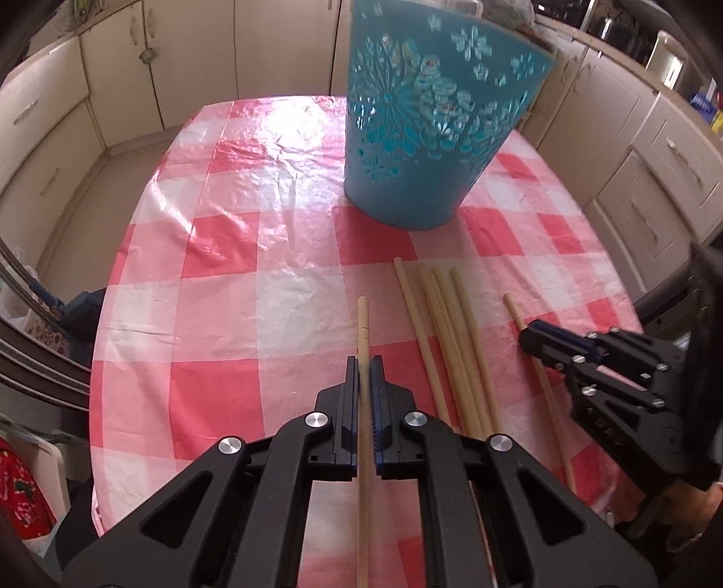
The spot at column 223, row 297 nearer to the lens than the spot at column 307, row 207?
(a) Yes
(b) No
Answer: a
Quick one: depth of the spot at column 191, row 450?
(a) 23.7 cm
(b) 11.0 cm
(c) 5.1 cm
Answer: b
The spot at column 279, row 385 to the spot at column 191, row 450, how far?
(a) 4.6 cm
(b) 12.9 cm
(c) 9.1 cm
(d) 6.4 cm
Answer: d
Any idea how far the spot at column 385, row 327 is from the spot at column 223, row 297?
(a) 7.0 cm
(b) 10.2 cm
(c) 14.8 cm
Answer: b
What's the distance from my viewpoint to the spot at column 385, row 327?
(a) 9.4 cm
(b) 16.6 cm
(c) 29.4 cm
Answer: b
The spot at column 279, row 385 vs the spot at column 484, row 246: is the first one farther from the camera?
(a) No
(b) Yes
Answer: a
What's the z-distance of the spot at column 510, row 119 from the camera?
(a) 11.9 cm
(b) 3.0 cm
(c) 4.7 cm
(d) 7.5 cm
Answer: a
